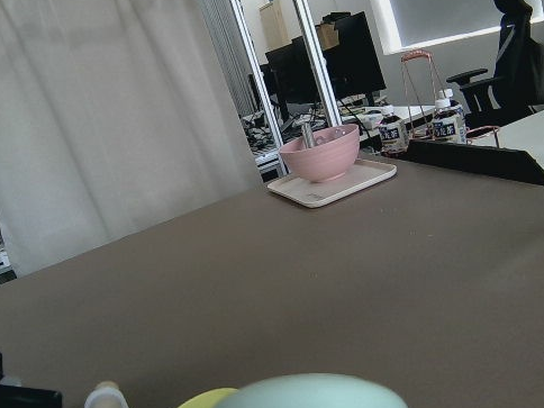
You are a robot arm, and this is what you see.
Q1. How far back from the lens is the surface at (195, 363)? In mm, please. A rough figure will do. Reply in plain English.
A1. Depth: 627 mm.

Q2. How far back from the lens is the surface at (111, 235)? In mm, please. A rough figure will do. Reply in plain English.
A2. Depth: 1858 mm.

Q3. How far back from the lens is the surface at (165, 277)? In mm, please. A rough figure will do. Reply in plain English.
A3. Depth: 943 mm.

